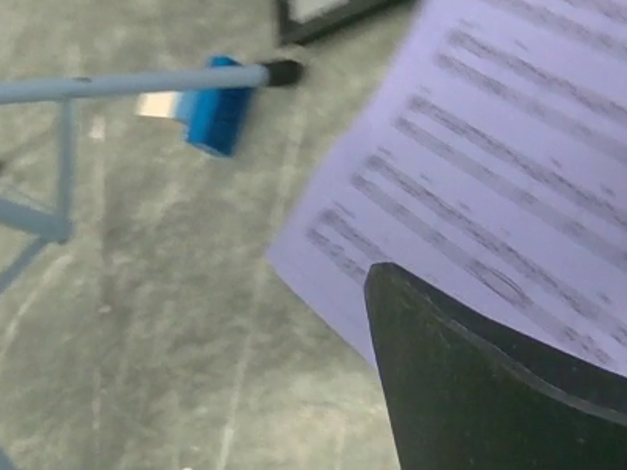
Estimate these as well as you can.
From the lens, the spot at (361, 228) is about 40.4 cm away.
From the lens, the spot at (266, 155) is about 45.6 cm away.
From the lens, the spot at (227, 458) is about 41.5 cm away.
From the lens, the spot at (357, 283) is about 39.6 cm away.
